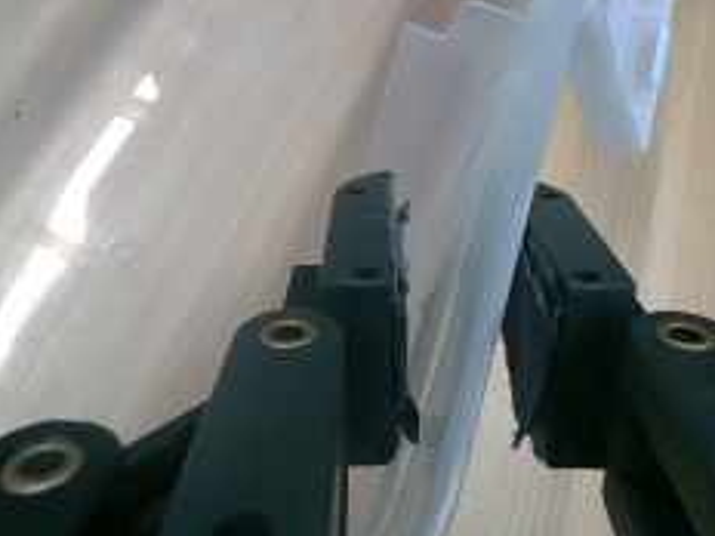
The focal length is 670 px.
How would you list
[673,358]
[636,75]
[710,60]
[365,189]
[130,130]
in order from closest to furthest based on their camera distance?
[673,358], [365,189], [636,75], [130,130], [710,60]

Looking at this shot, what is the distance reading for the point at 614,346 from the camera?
0.079m

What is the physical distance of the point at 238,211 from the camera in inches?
7.44

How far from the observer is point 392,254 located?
0.288ft

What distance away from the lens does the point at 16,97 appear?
194 mm

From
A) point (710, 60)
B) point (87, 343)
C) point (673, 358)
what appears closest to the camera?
point (673, 358)

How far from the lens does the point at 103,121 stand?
0.195 metres

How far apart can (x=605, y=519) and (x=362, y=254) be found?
0.400ft

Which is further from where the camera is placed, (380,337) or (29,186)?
(29,186)

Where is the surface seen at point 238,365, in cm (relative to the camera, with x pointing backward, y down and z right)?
(-7.3, 1.0, -1.2)

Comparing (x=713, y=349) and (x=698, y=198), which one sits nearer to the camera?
(x=713, y=349)

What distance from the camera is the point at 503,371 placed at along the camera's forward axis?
0.598 ft

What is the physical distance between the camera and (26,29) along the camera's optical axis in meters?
0.204

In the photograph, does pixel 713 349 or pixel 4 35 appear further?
pixel 4 35

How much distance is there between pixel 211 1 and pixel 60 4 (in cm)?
4.6

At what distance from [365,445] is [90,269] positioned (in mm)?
119

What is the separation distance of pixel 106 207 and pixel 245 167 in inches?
1.54

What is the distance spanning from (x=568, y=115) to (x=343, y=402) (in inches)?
7.15

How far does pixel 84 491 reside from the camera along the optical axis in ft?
0.191

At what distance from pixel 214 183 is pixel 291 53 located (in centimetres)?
5.4

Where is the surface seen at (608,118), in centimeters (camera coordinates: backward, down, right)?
(-14.4, -3.3, 5.6)

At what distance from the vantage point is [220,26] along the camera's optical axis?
216 millimetres

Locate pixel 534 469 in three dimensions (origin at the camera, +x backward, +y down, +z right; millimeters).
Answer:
(-172, 52, 46)
